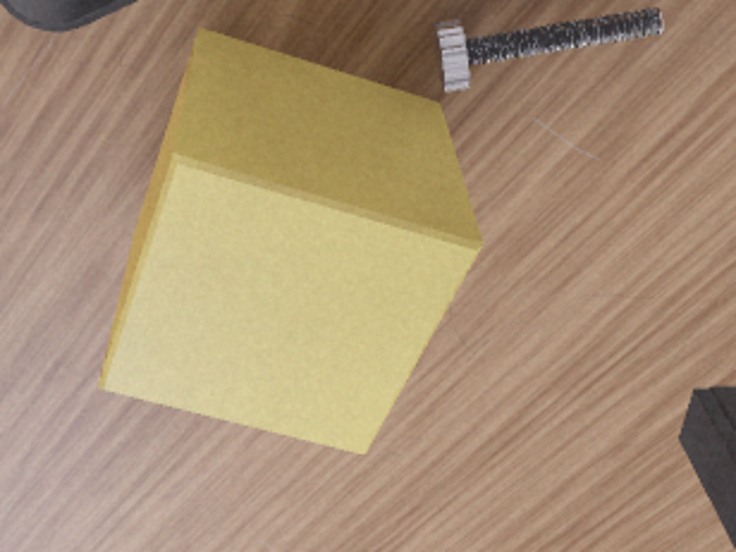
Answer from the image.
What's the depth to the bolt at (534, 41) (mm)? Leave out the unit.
155
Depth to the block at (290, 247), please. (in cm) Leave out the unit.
13.1
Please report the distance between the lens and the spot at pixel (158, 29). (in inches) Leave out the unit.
6.2
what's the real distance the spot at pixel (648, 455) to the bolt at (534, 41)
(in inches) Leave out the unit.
4.5
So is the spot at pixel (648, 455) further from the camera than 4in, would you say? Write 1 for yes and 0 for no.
1
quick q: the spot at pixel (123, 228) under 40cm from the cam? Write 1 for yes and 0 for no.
1
